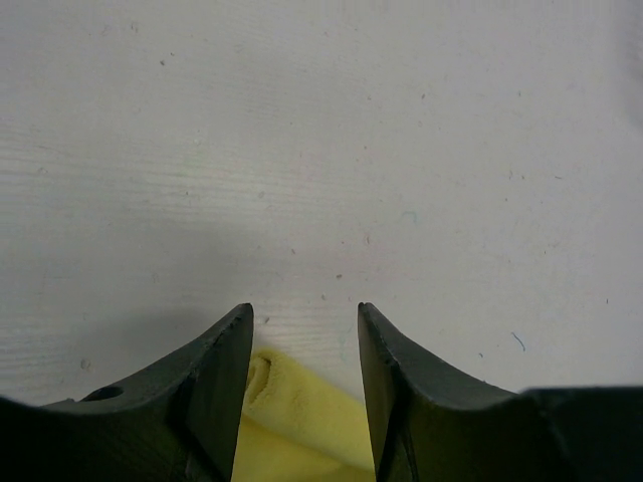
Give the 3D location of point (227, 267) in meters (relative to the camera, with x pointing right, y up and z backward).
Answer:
(-0.052, -0.012, -0.202)

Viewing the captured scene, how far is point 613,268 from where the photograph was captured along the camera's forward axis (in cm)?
38.0

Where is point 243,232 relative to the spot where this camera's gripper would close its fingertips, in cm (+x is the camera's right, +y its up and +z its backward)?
(-3.6, 3.1, -5.7)

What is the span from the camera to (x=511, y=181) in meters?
0.305

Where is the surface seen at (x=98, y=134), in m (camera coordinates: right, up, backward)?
(-0.102, 0.049, -0.173)

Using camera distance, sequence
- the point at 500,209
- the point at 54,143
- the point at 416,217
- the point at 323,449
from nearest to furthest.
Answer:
the point at 54,143 → the point at 323,449 → the point at 416,217 → the point at 500,209

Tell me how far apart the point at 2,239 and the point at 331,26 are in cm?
19.6

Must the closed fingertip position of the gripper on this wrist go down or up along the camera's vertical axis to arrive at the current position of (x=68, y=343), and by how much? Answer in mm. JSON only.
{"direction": "down", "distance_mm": 19}

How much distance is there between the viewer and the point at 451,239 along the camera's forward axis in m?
0.276

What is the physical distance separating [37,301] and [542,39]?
38.6cm

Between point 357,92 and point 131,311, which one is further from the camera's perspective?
point 357,92

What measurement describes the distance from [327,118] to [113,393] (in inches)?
7.46

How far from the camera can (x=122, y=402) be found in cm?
6.4

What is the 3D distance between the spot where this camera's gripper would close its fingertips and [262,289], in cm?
6.9

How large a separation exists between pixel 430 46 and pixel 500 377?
0.251 metres

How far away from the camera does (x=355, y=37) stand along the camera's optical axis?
0.768 feet

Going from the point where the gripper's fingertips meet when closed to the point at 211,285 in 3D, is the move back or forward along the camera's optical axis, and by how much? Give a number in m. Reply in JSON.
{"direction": "forward", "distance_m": 0.050}

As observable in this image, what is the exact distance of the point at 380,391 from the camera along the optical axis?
92 millimetres

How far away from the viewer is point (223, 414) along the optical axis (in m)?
0.098

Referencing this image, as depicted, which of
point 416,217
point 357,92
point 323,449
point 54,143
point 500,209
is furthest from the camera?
point 500,209

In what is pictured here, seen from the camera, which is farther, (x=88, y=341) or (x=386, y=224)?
(x=386, y=224)

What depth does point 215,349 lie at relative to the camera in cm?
9.7

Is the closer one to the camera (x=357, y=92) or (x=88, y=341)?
(x=88, y=341)

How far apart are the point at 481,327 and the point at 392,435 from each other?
23.9 centimetres

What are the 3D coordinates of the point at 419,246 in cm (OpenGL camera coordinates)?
(6.1, -0.1, -26.2)

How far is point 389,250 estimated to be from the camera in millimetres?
250
